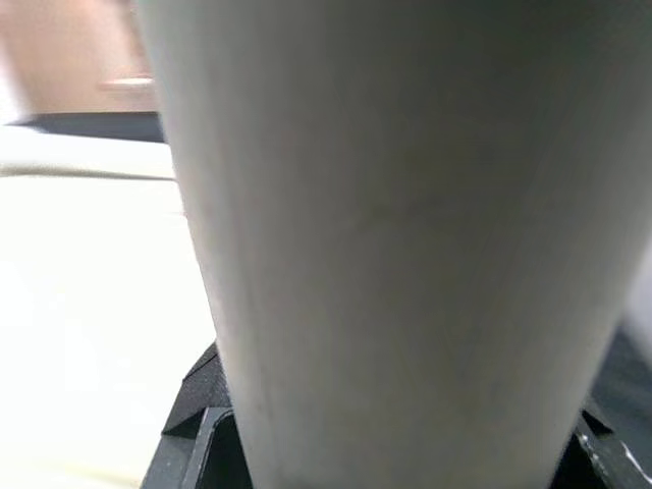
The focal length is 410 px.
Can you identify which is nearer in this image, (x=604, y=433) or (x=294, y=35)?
(x=294, y=35)

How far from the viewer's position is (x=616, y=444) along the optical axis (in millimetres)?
60

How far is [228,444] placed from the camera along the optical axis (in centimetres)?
6.1

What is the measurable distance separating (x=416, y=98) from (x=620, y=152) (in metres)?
0.022

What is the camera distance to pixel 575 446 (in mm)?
61

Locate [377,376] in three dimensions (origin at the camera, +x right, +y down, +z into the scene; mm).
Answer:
(7, 17, 51)

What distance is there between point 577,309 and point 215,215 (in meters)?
0.045

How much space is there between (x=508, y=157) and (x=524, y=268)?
0.040 ft

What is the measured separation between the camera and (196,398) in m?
0.065

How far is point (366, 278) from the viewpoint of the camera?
44mm

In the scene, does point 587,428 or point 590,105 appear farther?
point 587,428

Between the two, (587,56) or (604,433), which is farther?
(604,433)

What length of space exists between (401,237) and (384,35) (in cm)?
1.9

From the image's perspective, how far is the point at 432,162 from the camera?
0.131 ft

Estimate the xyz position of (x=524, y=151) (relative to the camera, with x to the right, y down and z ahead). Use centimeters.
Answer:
(2.0, -0.8, 4.0)

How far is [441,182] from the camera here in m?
0.041

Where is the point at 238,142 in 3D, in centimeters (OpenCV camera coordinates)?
(-0.9, -1.0, 4.3)

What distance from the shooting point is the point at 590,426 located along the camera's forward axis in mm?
62

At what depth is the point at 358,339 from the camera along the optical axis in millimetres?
48
